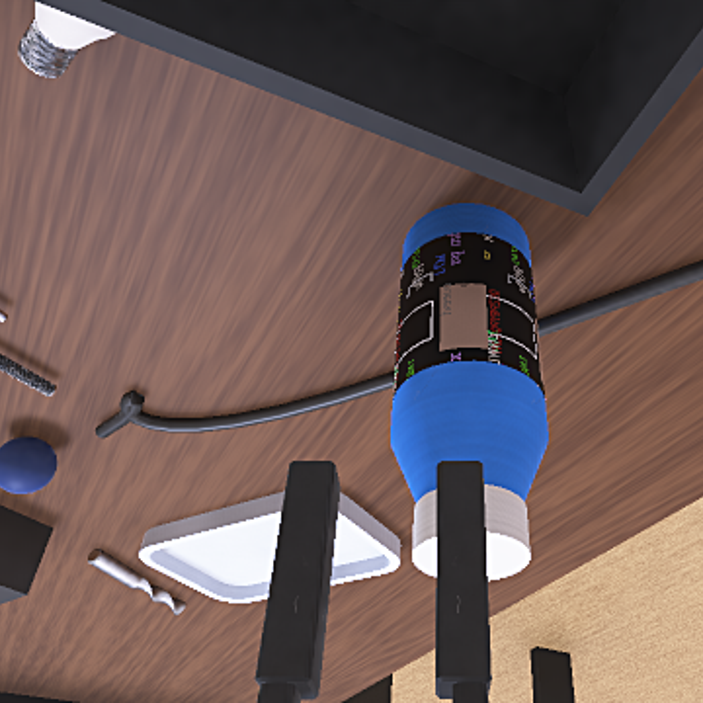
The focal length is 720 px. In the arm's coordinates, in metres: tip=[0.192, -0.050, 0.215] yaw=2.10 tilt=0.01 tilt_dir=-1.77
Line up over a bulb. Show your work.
Bulb: pixel (55, 40)
Going straight down, the gripper lands at: (414, 89)
Gap right in the image ≈ -0.088 m
Gap up in the image ≈ 0.022 m
Image right, in the arm's axes = (cos(yaw), sin(yaw)) = (cos(2.10), sin(2.10)) = (-0.505, 0.863)
Image up, in the arm's axes = (-sin(yaw), cos(yaw)) = (-0.863, -0.505)
Move = gap right × image right + gap up × image up = -0.088 × (-0.505, 0.863) + 0.022 × (-0.863, -0.505) = (0.025, -0.087) m
New position = tip + move = (0.192, -0.050) + (0.025, -0.087) = (0.217, -0.137) m
Length of the move = √(0.025² + (-0.087)²) = 0.091 m
Lined up to begin with (within 0.02 m)? 0.091 ≥ 0.02, so no
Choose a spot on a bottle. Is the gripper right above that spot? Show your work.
Bottle: pixel (469, 373)
Going straight down, the gripper lands at: (414, 89)
Gap right in the image ≈ 0.017 m
Gap up in the image ≈ -0.040 m
Image right, in the arm's axes = (cos(yaw), sin(yaw)) = (cos(2.10), sin(2.10)) = (-0.505, 0.863)
Image up, in the arm's axes = (-sin(yaw), cos(yaw)) = (-0.863, -0.505)
Move = gap right × image right + gap up × image up = 0.017 × (-0.505, 0.863) + (-0.040) × (-0.863, -0.505) = (0.026, 0.035) m
New position = tip + move = (0.192, -0.050) + (0.026, 0.035) = (0.218, -0.015) m
Length of the move = √(0.026² + 0.035²) = 0.044 m
Lined up (within 0.02 m)? 0.044 ≥ 0.02, so no
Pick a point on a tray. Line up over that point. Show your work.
Tray: pixel (252, 549)
Going straight down, the gripper lands at: (414, 89)
Gap right in the image ≈ -0.106 m
Gap up in the image ≈ -0.302 m
Image right, in the arm's axes = (cos(yaw), sin(yaw)) = (cos(2.10), sin(2.10)) = (-0.505, 0.863)
Image up, in the arm's axes = (-sin(yaw), cos(yaw)) = (-0.863, -0.505)
Move = gap right × image right + gap up × image up = -0.106 × (-0.505, 0.863) + (-0.302) × (-0.863, -0.505) = (0.314, 0.061) m
New position = tip + move = (0.192, -0.050) + (0.314, 0.061) = (0.506, 0.011) m
Length of the move = √(0.314² + 0.061²) = 0.320 m
Lined up to begin with (within 0.02 m)? 0.320 ≥ 0.02, so no
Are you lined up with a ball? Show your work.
Ball: pixel (24, 465)
Going straight down, the gripper lands at: (414, 89)
Gap right in the image ≈ -0.183 m
Gap up in the image ≈ -0.178 m
Image right, in the arm's axes = (cos(yaw), sin(yaw)) = (cos(2.10), sin(2.10)) = (-0.505, 0.863)
Image up, in the arm's axes = (-sin(yaw), cos(yaw)) = (-0.863, -0.505)
Move = gap right × image right + gap up × image up = -0.183 × (-0.505, 0.863) + (-0.178) × (-0.863, -0.505) = (0.246, -0.068) m
New position = tip + move = (0.192, -0.050) + (0.246, -0.068) = (0.438, -0.118) m
Length of the move = √(0.246² + (-0.068)²) = 0.255 m
Lined up (within 0.02 m)? 0.255 ≥ 0.02, so no
